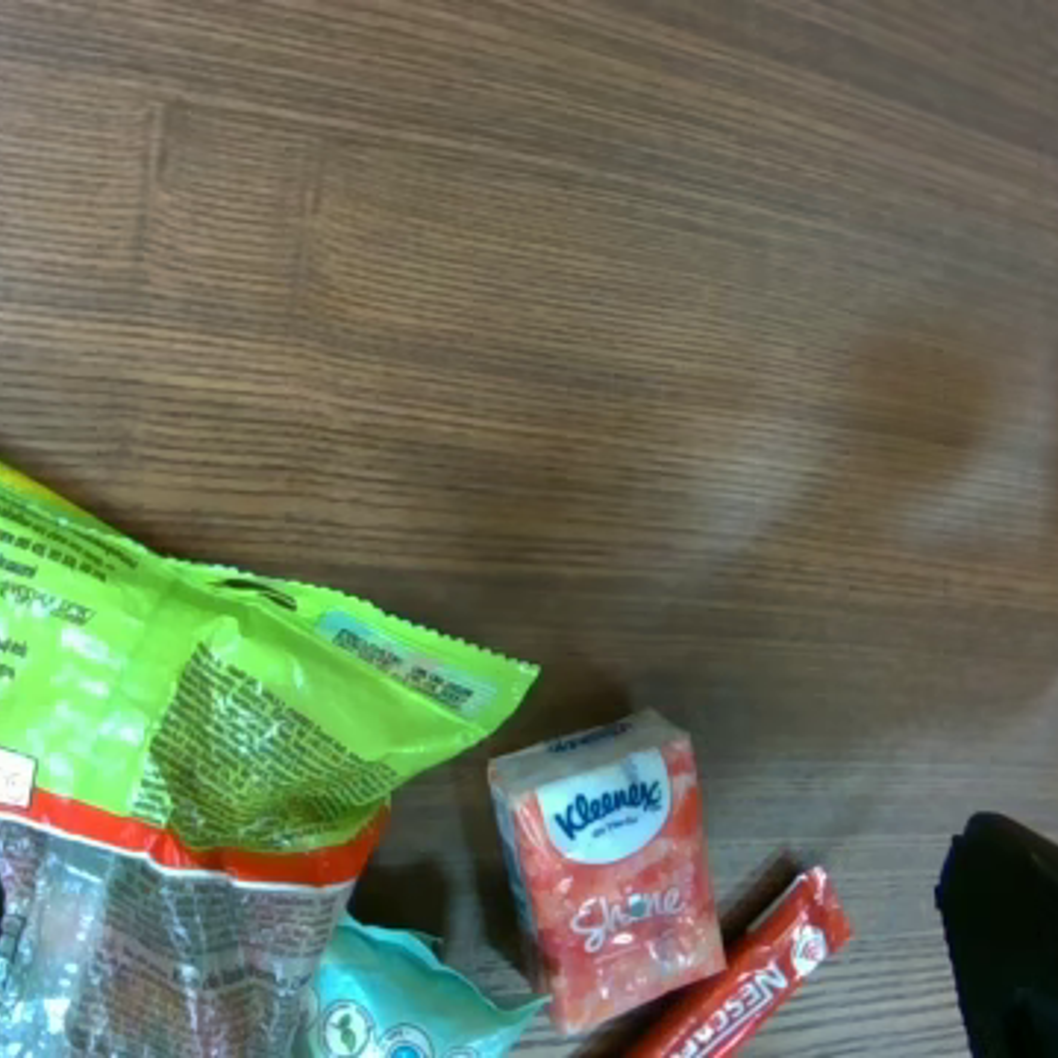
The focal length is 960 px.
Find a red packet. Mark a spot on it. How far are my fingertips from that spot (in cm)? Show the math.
Where the fingertips would meet: pixel (466, 869), depth ≈ 9.5 cm
Red packet: pixel (595, 792), depth ≈ 24.3 cm
Ahead = object depth − fingertip depth = 24.3 − 9.5 = 14.8 cm
Right of the fingertips ≈ 3.1 cm
Down from the fingertips ≈ 3.3 cm
Total distance = √(ahead² + right² + down²) = √(14.8² + 3.1² + 3.3²) = 15.5 cm
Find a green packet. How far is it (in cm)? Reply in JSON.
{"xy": [174, 715], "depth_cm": 18.6}
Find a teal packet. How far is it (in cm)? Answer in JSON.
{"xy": [398, 1009], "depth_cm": 23.2}
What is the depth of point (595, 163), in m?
0.26
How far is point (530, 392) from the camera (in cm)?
25.6
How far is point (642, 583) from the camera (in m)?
0.28
